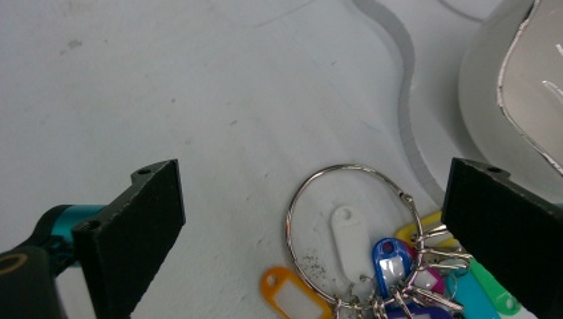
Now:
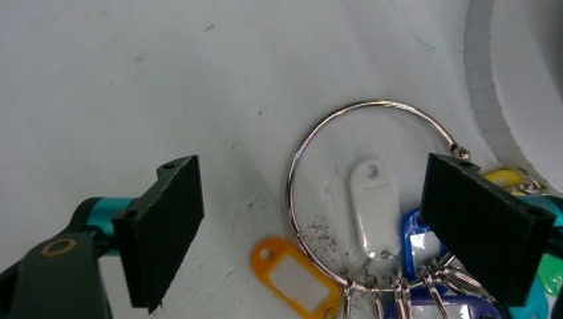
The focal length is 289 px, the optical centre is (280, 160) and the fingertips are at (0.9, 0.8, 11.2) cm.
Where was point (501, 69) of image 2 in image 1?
[421, 142]
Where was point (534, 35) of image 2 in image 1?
[437, 120]
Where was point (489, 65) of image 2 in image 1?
[413, 140]
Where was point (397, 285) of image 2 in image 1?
[374, 302]
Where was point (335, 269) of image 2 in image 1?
[325, 292]
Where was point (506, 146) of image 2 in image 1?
[438, 193]
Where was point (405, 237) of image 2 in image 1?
[376, 262]
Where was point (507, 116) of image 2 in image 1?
[431, 171]
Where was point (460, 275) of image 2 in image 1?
[420, 291]
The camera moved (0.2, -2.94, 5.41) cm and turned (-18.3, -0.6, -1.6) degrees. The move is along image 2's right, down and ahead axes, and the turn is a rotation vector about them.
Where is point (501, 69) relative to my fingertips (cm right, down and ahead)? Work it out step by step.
Match in image 1: (421, 142)
Lens distortion: small
Corrected for the turn = (421, 142) rotated by (18.3, 0.6, 1.6) degrees = (437, 48)
Parallax in x = 437 - 501 = -64 px
Pixels from centre = 437 - 280 = 157 px
Depth = (focal length * move right - pixels from centre * move ahead) / parallax = (289 * 0.2 - 157 * 5.41) / (-64) = (57.8 - 849.37) / (-64) = -791.57 / (-64) = 12.4 cm
Right of the camera = (x - centre x) * depth / focal length = (501 - 280) * 12.4 / 289 = 9.5 cm
Down from the camera = (y - centre y) * depth / focal length = (69 - 160) * 12.4 / 289 = -3.9 cm
Offset = (right, down, depth) - fingertips = (9.5, -3.9, 12.4) - (0.9, 0.8, 11.2) = (8.6, -4.7, 1.2) cm
Between the fingers? no
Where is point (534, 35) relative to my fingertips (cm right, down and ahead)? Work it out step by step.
Match in image 1: (437, 120)
Lens distortion: small
Corrected for the turn = (437, 120) rotated by (18.3, 0.6, 1.6) degrees = (460, 23)
Parallax in x = 460 - 534 = -74 px
Pixels from centre = 460 - 280 = 180 px
Depth = (focal length * move right - pixels from centre * move ahead) / parallax = (289 * 0.2 - 180 * 5.41) / (-74) = (57.8 - 973.8) / (-74) = -916 / (-74) = 12.4 cm
Right of the camera = (x - centre x) * depth / focal length = (534 - 280) * 12.4 / 289 = 10.9 cm
Down from the camera = (y - centre y) * depth / focal length = (35 - 160) * 12.4 / 289 = -5.4 cm
Offset = (right, down, depth) - fingertips = (10.9, -5.4, 12.4) - (0.9, 0.8, 11.2) = (10.0, -6.2, 1.2) cm
Between the fingers? no
